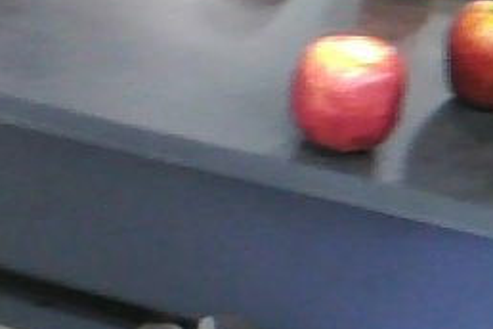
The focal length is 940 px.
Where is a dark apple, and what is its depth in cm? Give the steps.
Pixel: (348, 88)
Edges: (339, 151), (356, 35)
Span in pixels = √((356 − 339)² + (151 − 35)²) = 117 px
Actual span ≈ 8.2 cm
Distance = focal length × actual span / span in pixels = 940 × 8.2 / 117 = 65.9 cm
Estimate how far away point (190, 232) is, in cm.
52.3
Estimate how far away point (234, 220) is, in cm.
50.9
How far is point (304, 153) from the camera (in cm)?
65.9
